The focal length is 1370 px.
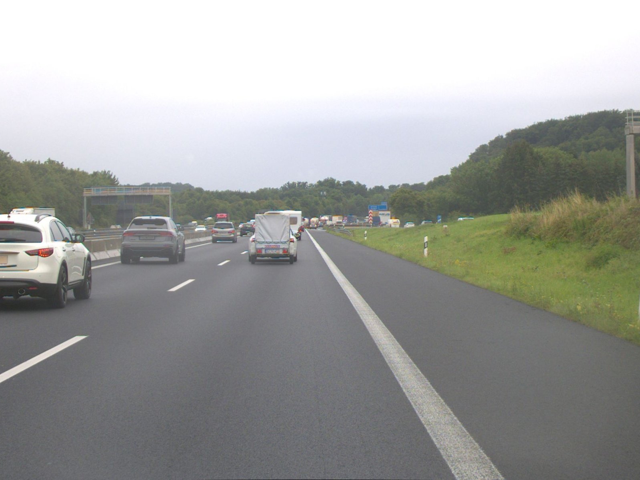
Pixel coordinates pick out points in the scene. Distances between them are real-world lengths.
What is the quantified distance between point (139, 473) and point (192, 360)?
6.55 metres

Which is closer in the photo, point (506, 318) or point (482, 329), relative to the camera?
point (482, 329)

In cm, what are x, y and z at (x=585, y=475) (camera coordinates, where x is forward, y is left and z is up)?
(828, -160, -141)

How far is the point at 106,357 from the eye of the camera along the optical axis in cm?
1537

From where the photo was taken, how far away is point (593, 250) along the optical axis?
140 ft

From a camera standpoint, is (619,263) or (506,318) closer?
(506,318)

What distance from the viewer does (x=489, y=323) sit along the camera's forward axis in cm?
2084

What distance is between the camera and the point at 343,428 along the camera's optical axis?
33.5 ft

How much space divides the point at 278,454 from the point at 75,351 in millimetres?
7402

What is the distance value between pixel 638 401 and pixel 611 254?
2558 centimetres

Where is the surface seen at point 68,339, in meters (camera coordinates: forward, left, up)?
(17.51, 3.22, -1.26)

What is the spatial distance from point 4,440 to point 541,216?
48.6 metres

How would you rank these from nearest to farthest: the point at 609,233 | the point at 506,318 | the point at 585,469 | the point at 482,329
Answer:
the point at 585,469 → the point at 482,329 → the point at 506,318 → the point at 609,233

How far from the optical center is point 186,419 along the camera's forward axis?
10.6 metres

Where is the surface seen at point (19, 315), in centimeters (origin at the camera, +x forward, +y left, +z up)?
(2193, 482, -120)

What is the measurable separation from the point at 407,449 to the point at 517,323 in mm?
11795

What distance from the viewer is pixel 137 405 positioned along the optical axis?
11.4 m

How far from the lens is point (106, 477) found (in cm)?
811

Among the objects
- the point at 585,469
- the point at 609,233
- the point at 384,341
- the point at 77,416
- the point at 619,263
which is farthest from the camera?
the point at 609,233

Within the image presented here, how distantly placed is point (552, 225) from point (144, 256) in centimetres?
1585

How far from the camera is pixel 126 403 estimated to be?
1132 centimetres

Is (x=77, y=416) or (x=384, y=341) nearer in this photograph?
(x=77, y=416)

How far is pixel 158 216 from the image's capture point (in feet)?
159
